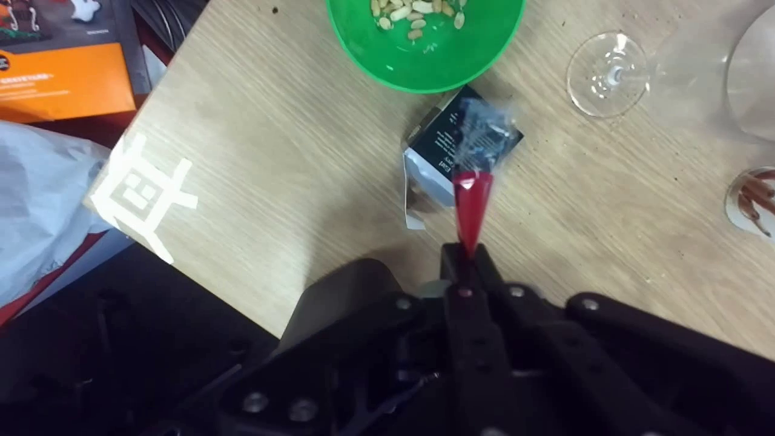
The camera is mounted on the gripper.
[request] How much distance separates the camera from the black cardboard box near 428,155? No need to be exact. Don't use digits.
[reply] Thirty-eight centimetres.
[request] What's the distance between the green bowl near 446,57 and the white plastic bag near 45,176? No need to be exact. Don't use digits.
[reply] Forty-eight centimetres.
